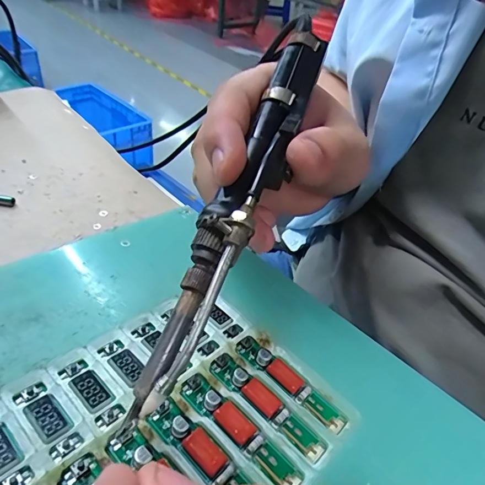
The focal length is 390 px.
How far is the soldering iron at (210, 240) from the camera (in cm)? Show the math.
Edge pixels: (323, 41), (122, 434)
Actual size across the line of sight: about 18.0 cm
Apparent size = sqrt((323 - 122)^2 + (434 - 41)^2) = 441 px
Depth = focal length * actual size / apparent size = 390 * 18.0 / 441 = 15.9 cm
